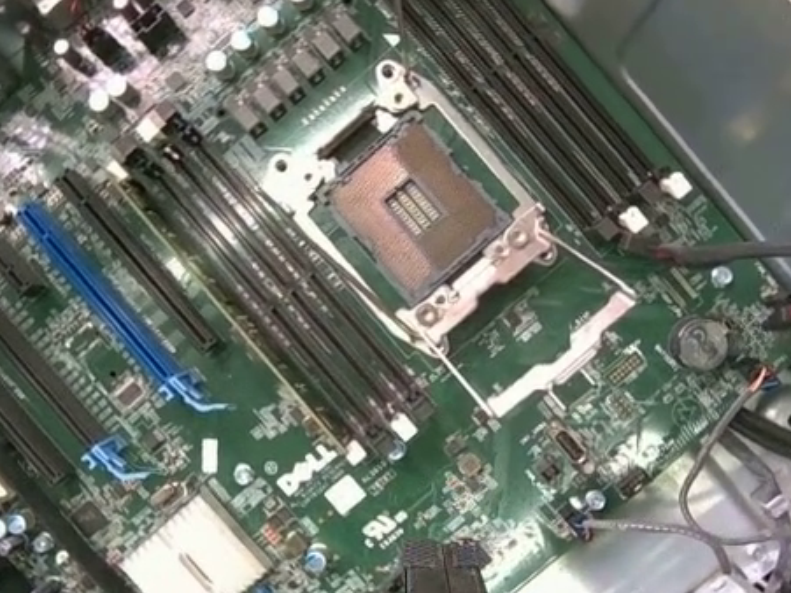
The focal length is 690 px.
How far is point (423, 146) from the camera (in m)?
0.270
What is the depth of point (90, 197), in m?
0.268
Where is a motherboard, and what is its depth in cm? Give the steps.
Pixel: (276, 299)
Edges: (7, 559), (588, 62)
Size in pixels = sqrt((588 - 7)^2 + (559 - 62)^2) = 765 px
Physical size ≈ 30.8 cm
Distance from the camera = focal length * physical size / size in pixels = 690 * 30.8 / 765 = 27.8 cm
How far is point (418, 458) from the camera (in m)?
0.278
